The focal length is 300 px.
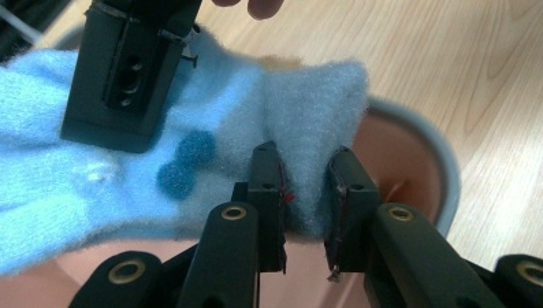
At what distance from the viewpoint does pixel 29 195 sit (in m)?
0.091

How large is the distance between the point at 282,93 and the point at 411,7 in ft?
0.717

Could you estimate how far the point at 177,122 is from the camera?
100mm

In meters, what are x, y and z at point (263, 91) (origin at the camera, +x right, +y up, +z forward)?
(-0.003, 0.024, 0.115)

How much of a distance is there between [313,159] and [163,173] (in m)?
0.049

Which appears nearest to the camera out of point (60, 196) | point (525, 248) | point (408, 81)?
point (60, 196)

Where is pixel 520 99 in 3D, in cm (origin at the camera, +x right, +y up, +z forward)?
(17.6, 3.9, 20.9)

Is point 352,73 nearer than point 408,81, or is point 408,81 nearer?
point 352,73

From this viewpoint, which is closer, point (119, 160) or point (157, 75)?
point (157, 75)

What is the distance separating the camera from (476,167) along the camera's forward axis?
7.84 inches

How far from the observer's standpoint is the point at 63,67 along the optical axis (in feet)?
0.292

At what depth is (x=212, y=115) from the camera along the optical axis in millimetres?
103

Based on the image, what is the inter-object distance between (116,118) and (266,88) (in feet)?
0.186

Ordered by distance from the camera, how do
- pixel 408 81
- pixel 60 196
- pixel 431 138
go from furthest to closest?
pixel 408 81, pixel 431 138, pixel 60 196

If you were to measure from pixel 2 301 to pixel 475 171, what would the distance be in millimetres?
308

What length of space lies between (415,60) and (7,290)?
0.330 m

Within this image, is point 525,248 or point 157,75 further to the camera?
point 525,248

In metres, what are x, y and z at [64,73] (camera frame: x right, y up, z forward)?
(-0.062, 0.024, 0.090)

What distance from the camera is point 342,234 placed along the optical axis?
0.256 feet

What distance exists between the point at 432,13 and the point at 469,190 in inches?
6.11

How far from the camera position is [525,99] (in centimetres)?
20.8

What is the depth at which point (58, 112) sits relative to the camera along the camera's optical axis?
0.090 m

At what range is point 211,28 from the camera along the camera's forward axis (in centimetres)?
30.9
